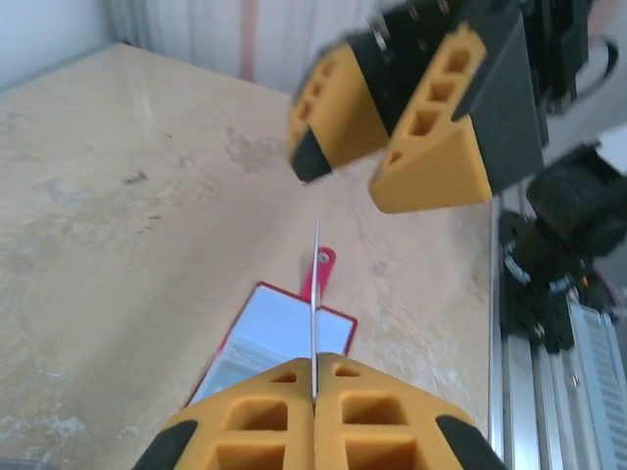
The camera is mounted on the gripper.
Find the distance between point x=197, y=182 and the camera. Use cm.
47.4 cm.

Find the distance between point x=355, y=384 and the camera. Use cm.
7.5 cm.

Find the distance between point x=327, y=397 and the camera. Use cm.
7.0 cm.

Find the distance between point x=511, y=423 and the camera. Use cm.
32.1 cm.

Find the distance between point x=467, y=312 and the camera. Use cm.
39.5 cm.

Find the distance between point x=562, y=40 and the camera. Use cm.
13.5 cm.

